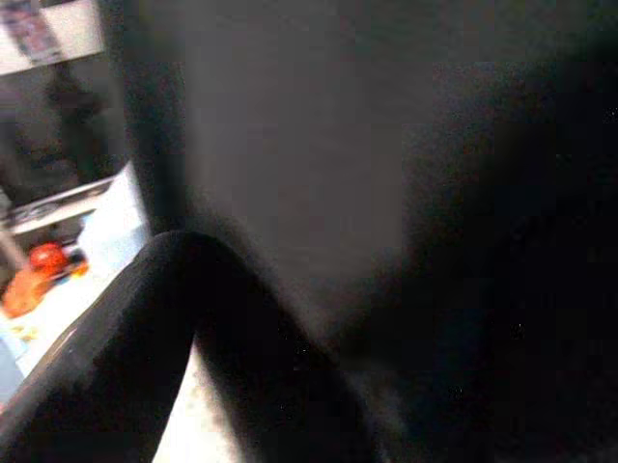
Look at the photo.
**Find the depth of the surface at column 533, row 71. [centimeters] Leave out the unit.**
7.5

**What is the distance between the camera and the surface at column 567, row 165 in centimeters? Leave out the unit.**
7.2

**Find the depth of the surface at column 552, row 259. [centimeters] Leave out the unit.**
6.1

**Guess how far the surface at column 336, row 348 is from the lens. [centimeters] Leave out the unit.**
8.4

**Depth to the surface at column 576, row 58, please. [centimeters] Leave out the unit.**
7.2

